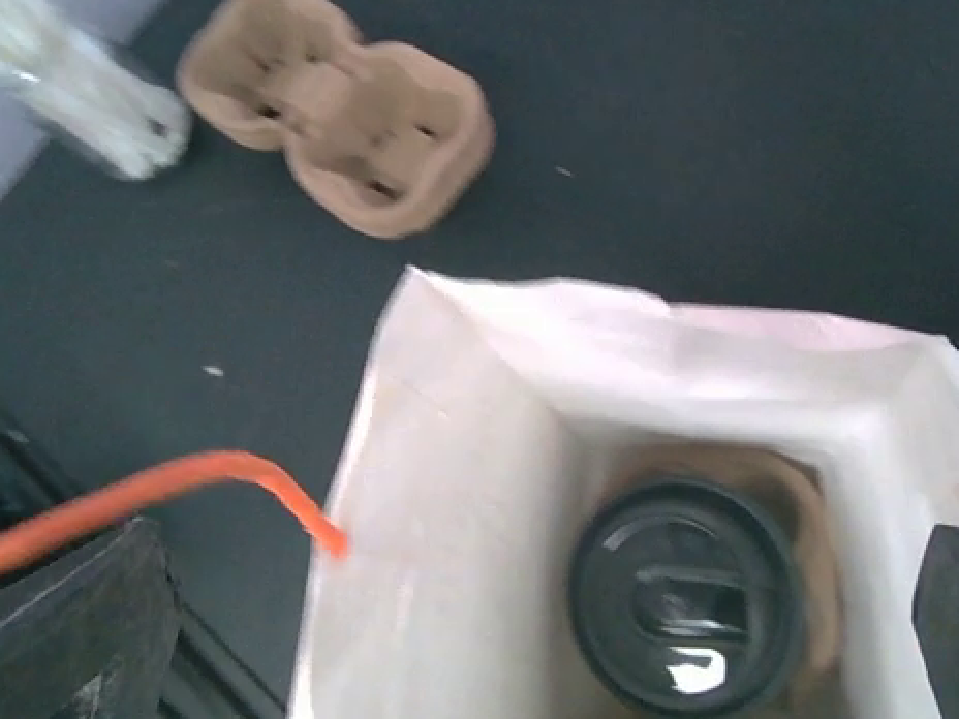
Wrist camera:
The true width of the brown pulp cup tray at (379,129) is 9 cm.
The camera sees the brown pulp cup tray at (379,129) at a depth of 50 cm.
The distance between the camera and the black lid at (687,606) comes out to 29 cm.
